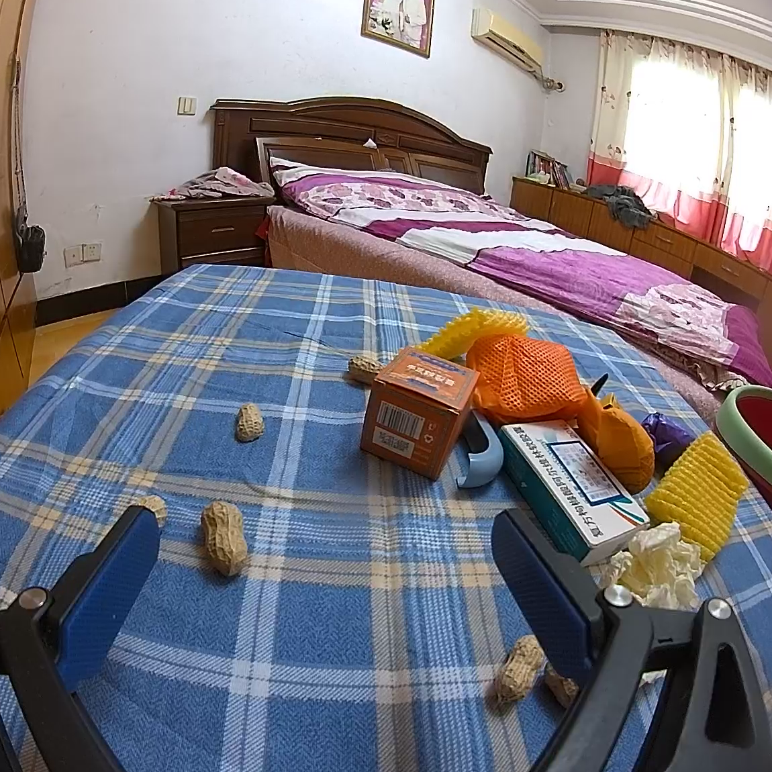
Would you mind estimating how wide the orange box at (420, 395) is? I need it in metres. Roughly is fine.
0.05 m
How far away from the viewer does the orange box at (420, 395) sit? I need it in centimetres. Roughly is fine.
18 cm
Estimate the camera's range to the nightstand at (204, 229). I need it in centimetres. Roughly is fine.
153 cm
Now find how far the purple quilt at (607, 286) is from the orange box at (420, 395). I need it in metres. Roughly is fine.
0.88 m
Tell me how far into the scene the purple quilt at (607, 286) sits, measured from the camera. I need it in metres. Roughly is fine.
0.77 m
